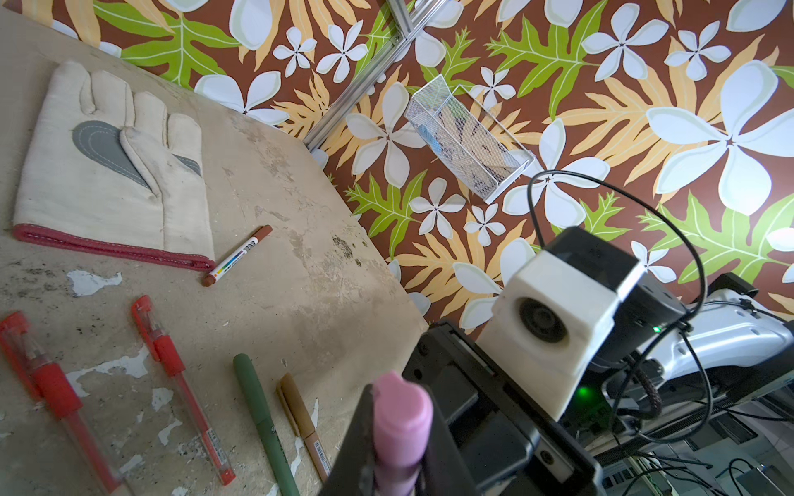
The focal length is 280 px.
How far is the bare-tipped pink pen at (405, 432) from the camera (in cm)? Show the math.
Physical span ≈ 1.1 cm
Edge pixels: (373, 433), (429, 432)
Span in pixels = √((429 − 373)² + (433 − 432)²) = 56 px
Distance = focal length × physical span ÷ span in pixels = 280 × 1.1 ÷ 56 = 5.5 cm
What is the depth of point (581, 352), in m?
0.094
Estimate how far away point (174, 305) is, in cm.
24.4
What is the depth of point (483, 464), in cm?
11.5
